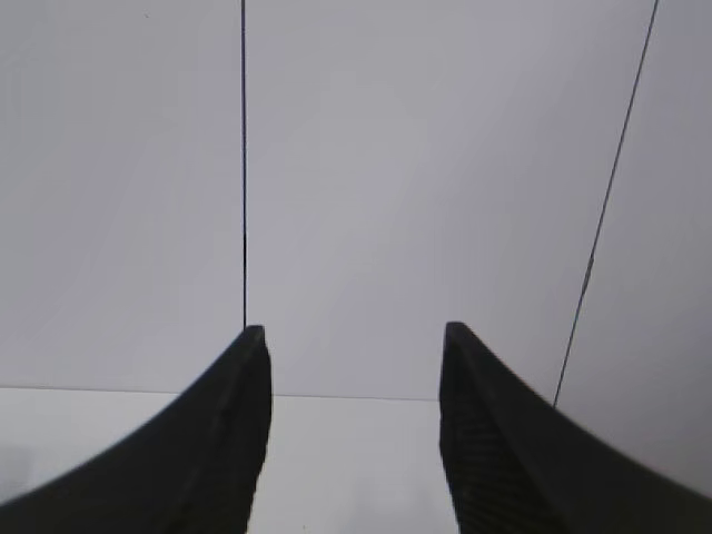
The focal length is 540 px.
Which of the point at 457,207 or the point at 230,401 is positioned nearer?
the point at 230,401

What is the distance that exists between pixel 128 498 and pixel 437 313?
59.9cm

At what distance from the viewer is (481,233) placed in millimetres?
607

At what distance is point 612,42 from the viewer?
53.3cm

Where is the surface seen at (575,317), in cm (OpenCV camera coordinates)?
(25.8, 8.4, 65.1)

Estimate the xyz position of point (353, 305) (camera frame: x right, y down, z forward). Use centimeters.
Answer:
(-0.6, 6.9, 63.9)

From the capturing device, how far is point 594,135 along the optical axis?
0.568 meters

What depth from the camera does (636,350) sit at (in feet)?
2.205

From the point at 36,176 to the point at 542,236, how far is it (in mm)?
545

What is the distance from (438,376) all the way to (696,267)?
0.322m

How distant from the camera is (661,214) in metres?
0.603

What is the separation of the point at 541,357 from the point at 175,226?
46.0cm

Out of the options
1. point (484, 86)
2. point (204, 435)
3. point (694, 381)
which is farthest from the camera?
point (694, 381)

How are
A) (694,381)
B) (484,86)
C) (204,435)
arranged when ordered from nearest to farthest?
(204,435), (484,86), (694,381)

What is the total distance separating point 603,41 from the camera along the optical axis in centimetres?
53.2

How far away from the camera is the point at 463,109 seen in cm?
55.4

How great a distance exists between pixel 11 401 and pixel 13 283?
0.457 ft

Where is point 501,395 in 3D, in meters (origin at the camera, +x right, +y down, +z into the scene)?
(0.023, 0.024, 0.088)

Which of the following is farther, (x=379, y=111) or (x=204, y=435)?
(x=379, y=111)

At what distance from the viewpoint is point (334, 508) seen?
1.716 ft

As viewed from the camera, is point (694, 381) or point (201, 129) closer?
point (201, 129)

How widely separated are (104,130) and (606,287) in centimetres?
57.5

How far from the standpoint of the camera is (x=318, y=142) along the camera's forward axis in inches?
22.15
